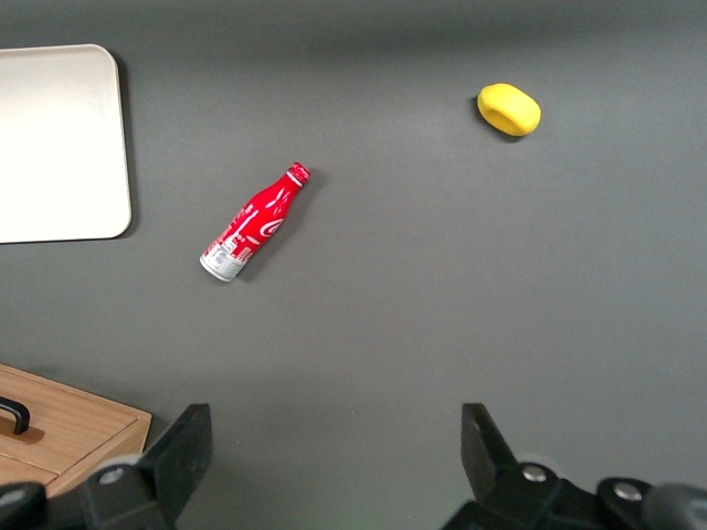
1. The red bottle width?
5.0 cm
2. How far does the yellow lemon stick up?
4.9 cm
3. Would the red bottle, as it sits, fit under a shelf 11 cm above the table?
yes
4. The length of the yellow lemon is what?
8.4 cm
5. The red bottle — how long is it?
19.0 cm
